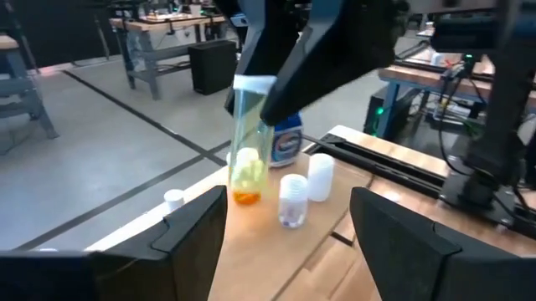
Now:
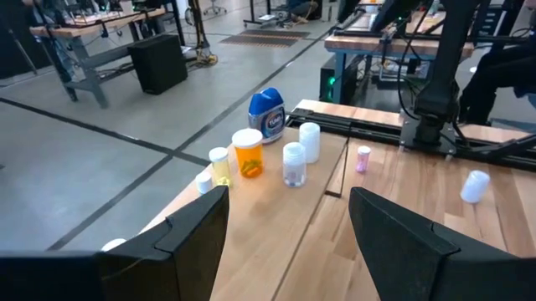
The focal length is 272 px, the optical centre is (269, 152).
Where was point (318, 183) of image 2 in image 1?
[319, 229]
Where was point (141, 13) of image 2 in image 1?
[206, 18]
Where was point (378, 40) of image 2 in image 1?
[438, 76]
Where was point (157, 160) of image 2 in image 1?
[189, 158]
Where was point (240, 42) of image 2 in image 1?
hidden
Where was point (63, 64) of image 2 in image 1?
[129, 54]
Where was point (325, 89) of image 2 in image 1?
[371, 118]
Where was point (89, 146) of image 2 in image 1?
[132, 132]
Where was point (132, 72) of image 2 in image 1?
[188, 70]
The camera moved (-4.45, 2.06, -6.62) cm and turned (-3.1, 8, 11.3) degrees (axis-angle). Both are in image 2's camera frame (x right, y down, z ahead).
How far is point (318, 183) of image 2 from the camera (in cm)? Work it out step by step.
Same point in image 1: (319, 229)
Lens distortion: small
Without the rotation = (319, 229) rotated by (3.1, -8, -11.3) degrees = (292, 205)
Disparity in x = 292 - 318 = -26 px
Pixels from centre = 292 - 269 = 23 px
Depth = (focal length * move right - pixels from centre * move ahead) / disparity = (272 * (-4.45) - 23 * (-6.62)) / (-26) = (-1210.4 - (-152.26)) / (-26) = -1058.14 / (-26) = 40.7 cm
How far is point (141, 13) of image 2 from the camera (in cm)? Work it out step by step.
Same point in image 1: (206, 18)
Lens distortion: small
Without the rotation = (206, 18) rotated by (3.1, -8, -11.3) degrees = (133, 12)
Disparity in x = 133 - 141 = -8 px, too small to triangulate
Depth ~ 311.4 cm
